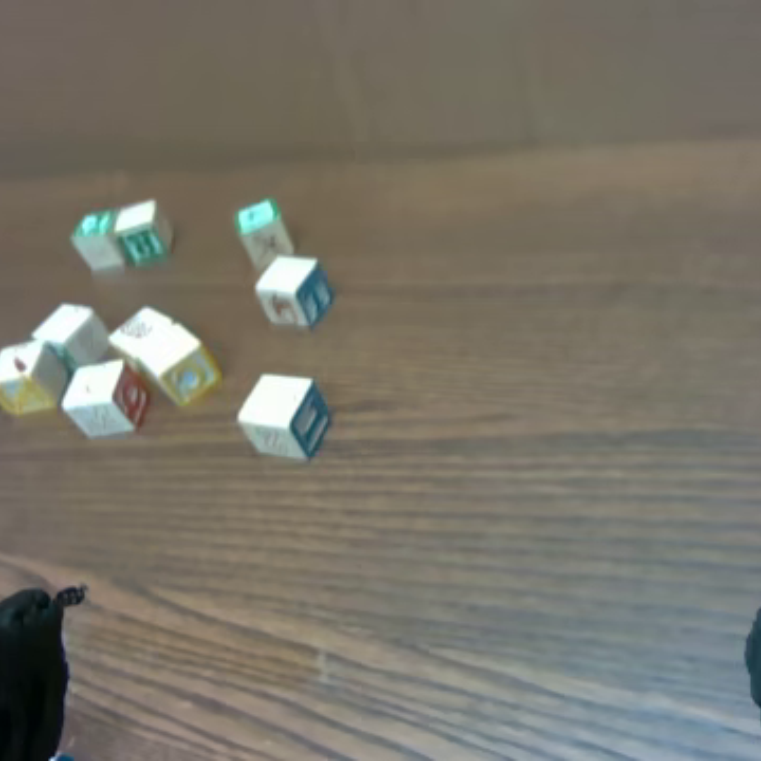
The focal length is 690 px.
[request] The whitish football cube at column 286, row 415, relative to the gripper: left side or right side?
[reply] Left
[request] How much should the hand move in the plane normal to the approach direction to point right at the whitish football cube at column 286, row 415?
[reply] 67 millimetres left / 82 millimetres down
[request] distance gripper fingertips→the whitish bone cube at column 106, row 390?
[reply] About 330 millimetres
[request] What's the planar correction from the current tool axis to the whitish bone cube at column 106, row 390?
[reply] 175 millimetres left / 91 millimetres down
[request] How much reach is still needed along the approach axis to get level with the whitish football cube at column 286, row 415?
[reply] About 220 millimetres
